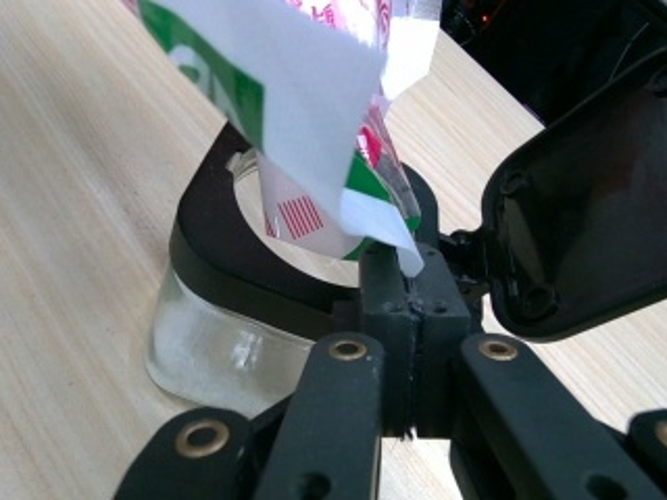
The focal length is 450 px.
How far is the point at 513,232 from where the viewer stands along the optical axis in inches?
5.28

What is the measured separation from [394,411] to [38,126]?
208 millimetres

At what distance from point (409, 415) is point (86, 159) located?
0.624ft

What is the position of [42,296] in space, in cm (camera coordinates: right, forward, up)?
(-10.2, 16.4, -1.6)

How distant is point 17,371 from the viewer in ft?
0.484

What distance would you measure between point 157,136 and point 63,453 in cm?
15.1

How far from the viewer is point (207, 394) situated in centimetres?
16.6

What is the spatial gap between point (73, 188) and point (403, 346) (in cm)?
17.4

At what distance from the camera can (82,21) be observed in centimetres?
26.1

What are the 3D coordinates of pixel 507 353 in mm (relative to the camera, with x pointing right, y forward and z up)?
(28, 71, -16)

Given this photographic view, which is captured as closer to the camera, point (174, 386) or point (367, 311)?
point (367, 311)

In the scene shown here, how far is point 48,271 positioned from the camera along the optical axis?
0.170 m

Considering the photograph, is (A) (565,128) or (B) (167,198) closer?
(A) (565,128)

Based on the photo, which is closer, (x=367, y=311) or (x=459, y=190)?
(x=367, y=311)

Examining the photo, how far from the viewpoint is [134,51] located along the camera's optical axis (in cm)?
26.6

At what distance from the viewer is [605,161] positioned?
117 mm

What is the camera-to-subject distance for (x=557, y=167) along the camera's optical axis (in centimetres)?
13.2
